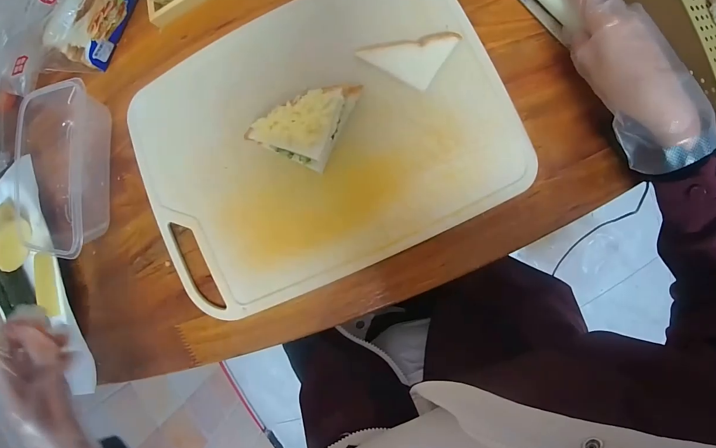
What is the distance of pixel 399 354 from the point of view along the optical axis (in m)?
0.36

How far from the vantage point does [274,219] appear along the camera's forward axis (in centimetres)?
29.7

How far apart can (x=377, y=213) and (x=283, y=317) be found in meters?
0.13

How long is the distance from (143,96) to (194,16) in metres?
0.09

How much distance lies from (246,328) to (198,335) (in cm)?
5.6

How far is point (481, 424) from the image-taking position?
0.513 feet

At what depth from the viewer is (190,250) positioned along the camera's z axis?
31.0 centimetres

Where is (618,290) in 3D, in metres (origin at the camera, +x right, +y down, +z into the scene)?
(0.867, 0.257, 0.974)

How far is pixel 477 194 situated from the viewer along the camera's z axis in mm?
278

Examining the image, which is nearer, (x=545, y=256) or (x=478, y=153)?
(x=478, y=153)

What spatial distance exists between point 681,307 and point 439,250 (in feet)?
0.80

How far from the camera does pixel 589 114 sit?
0.27 metres

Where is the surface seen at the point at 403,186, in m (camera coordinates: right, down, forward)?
(0.036, -0.029, 0.283)

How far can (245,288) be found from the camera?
1.009ft

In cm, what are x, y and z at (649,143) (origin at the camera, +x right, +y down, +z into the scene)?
(21.0, -5.2, 19.2)

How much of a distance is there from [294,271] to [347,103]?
14.4 centimetres

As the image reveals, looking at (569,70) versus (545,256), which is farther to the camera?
(545,256)

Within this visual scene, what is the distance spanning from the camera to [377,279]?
29.8 centimetres

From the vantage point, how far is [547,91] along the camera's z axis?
10.47 inches

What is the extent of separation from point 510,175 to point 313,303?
19.8 cm
